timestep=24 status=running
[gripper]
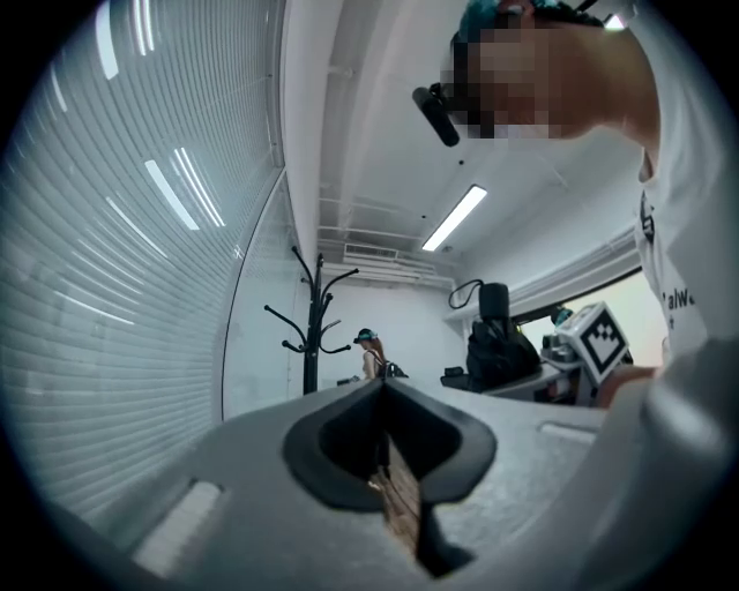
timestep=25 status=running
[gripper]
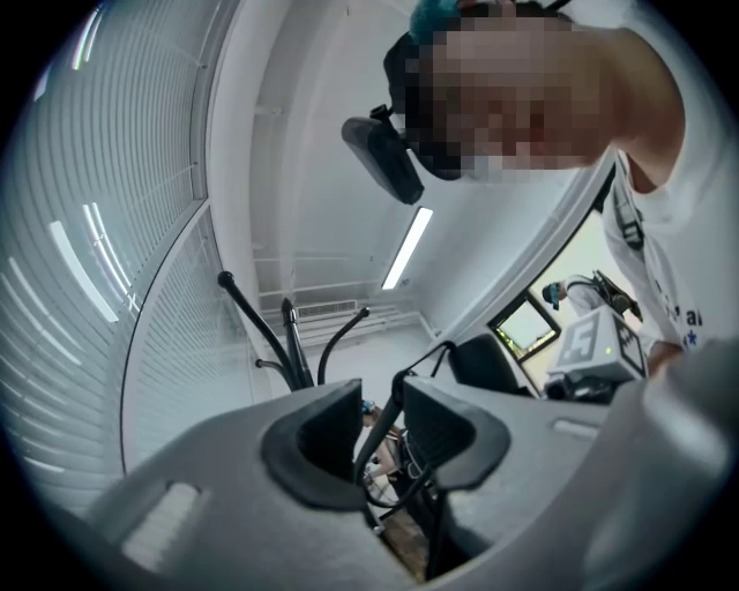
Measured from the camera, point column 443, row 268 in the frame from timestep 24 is 12.2 ft away.
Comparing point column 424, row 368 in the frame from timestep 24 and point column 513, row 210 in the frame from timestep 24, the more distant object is point column 424, row 368 in the frame from timestep 24.
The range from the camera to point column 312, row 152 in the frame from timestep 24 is 4.6 ft.
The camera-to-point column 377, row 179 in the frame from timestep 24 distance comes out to 7.1 ft.
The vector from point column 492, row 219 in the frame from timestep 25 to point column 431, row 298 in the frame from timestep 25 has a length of 6.1 ft.
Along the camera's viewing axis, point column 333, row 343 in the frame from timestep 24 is 9.5 ft out.
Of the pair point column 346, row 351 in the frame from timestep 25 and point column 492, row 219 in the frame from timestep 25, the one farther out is point column 346, row 351 in the frame from timestep 25.
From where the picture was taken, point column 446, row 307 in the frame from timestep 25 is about 10.4 ft away.
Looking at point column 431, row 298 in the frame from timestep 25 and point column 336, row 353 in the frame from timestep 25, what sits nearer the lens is point column 336, row 353 in the frame from timestep 25.
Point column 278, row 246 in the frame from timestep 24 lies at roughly 3.8 ft from the camera.
